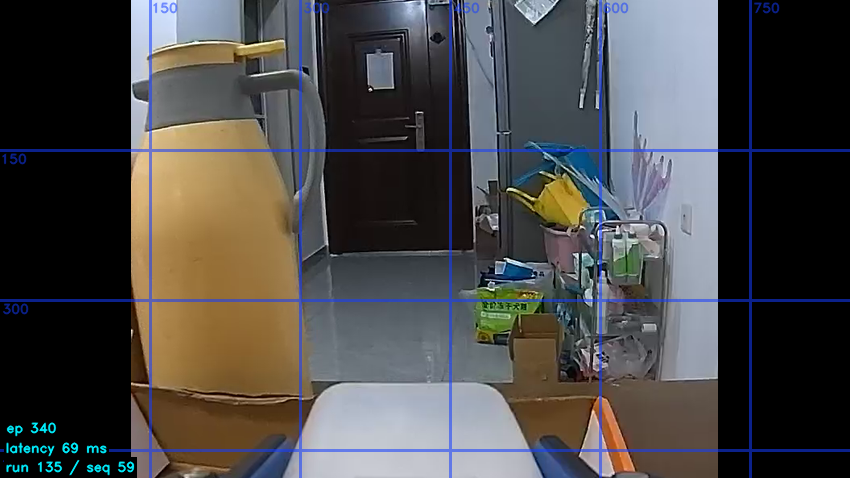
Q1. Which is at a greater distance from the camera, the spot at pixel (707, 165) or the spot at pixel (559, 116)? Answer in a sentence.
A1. Of the spot at pixel (707, 165) and the spot at pixel (559, 116), the camera is farther from the spot at pixel (559, 116).

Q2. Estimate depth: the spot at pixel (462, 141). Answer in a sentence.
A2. The depth of the spot at pixel (462, 141) is 4.48 meters.

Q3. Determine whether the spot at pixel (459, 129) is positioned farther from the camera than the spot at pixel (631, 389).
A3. yes

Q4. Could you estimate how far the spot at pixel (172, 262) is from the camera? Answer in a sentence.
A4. From the viewpoint of this photo, the spot at pixel (172, 262) is 0.42 meters away.

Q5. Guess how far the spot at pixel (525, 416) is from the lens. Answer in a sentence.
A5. The picture puts the spot at pixel (525, 416) at a depth of 0.35 meters.

